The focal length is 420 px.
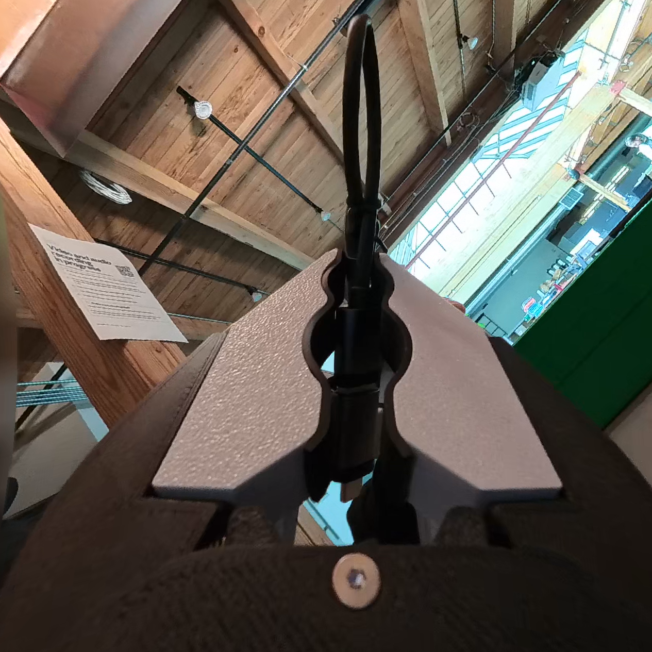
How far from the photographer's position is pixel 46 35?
1598 mm

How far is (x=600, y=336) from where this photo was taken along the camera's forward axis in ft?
1.166

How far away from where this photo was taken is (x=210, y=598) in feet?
0.171

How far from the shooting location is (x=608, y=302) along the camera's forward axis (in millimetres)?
353

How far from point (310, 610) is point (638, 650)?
1.40 inches

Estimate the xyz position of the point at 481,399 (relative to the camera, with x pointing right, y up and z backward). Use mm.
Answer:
(30, -13, -78)

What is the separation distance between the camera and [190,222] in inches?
145.05

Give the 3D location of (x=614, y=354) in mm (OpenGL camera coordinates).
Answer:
(258, -24, -352)

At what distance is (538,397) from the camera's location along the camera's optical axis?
77 mm

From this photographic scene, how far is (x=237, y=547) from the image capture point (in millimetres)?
56

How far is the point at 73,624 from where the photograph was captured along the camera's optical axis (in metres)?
0.055

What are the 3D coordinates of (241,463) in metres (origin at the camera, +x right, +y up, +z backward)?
(-0.013, -0.021, -0.070)

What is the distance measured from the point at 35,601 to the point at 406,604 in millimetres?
45

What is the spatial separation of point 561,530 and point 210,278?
4534mm

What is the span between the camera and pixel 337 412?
0.120 metres
